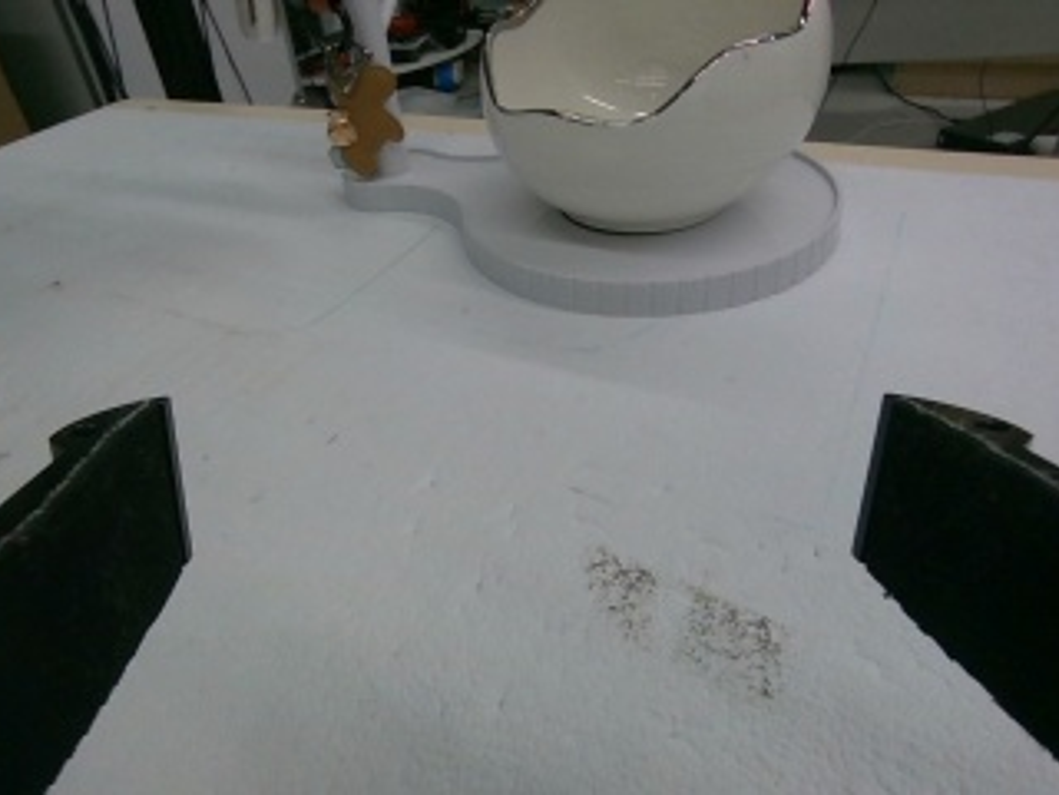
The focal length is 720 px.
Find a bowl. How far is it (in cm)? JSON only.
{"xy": [690, 91], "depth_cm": 24.1}
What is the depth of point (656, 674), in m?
0.17
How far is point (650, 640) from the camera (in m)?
0.17
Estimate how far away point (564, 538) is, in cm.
20.0
